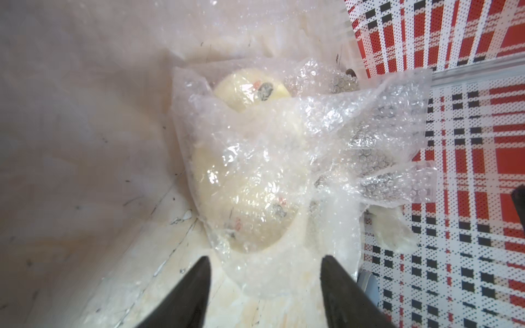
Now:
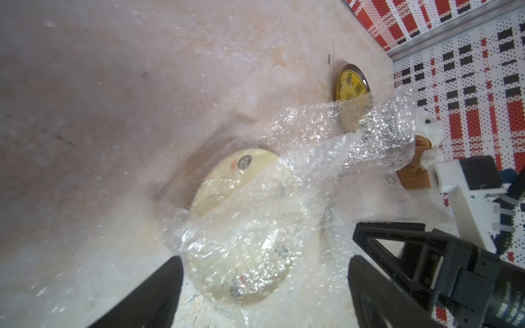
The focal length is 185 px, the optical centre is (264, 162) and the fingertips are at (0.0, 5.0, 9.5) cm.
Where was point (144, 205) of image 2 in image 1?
[149, 67]
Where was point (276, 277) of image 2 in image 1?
[267, 236]
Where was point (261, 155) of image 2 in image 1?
[282, 93]
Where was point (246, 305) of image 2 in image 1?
[237, 250]
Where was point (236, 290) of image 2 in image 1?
[231, 229]
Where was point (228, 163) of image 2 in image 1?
[251, 78]
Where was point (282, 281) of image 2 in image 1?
[271, 244]
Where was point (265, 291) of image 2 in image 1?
[255, 245]
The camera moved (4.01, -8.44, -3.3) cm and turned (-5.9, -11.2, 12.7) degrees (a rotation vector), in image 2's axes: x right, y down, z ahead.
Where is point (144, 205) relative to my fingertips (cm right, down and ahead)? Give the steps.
In image 1: (149, 67)
Lens distortion: small
With the camera's turn undone = (149, 67) rotated by (5.9, 11.2, -12.7) degrees = (171, 76)
Disparity in y = 76 − 205 = -129 px
Pixels from centre = 76 − 162 = -86 px
Depth = (focal length × move down − pixels from centre × move ahead) ÷ disparity = (185 × (-8.44) − (-86) × (-3.3)) ÷ (-129) = (-1561.4 − 283.8) ÷ (-129) = -1845.2 ÷ (-129) = 14.3 cm
Right of the camera ≈ -9.4 cm
Down from the camera ≈ 3.2 cm
Offset = (right, down, depth) − fingertips = (-9.4, 3.2, 14.3) − (0.0, 5.0, 9.5) = (-9.4, -1.8, 4.8) cm
Between the fingers? no
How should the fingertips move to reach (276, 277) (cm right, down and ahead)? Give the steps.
In image 1: (267, 236)
Lens distortion: small
With the camera's turn undone = (267, 236) rotated by (5.9, 11.2, -12.7) degrees = (317, 210)
Disparity in y = 210 − 277 = -67 px
Pixels from centre = 210 − 162 = 48 px
Depth = (focal length × move down − pixels from centre × move ahead) ÷ disparity = (185 × (-8.44) − 48 × (-3.3)) ÷ (-67) = (-1561.4 − (-158.4)) ÷ (-67) = -1403 ÷ (-67) = 20.9 cm
Right of the camera ≈ 1.4 cm
Down from the camera ≈ 12.3 cm
Offset = (right, down, depth) − fingertips = (1.4, 12.3, 20.9) − (0.0, 5.0, 9.5) = (1.4, 7.3, 11.4) cm
Between the fingers? no
